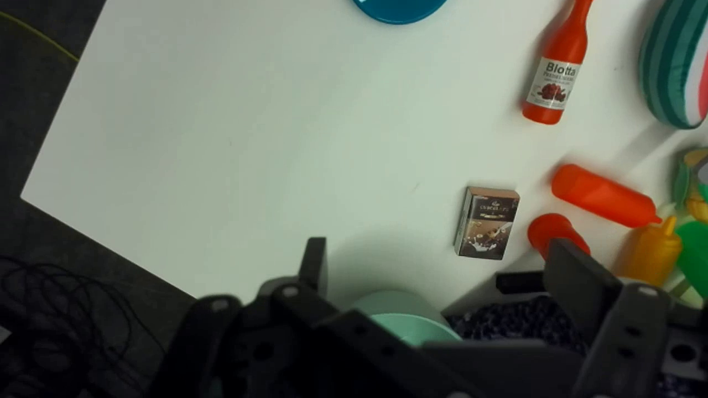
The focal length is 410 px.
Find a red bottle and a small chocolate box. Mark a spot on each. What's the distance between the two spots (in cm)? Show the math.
Red bottle: at (564, 54), depth ≈ 33.2 cm
Small chocolate box: at (490, 205), depth ≈ 40.7 cm
Gap across the image ≈ 13.0 cm
Depth gap = 40.7 − 33.2 = 7.5 cm
Distance = √(gap across the image² + depth gap²) = √(13.0² + 7.5²) = 15.0 cm
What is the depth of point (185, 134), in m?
0.408
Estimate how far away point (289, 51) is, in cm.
36.8
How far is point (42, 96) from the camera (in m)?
1.280
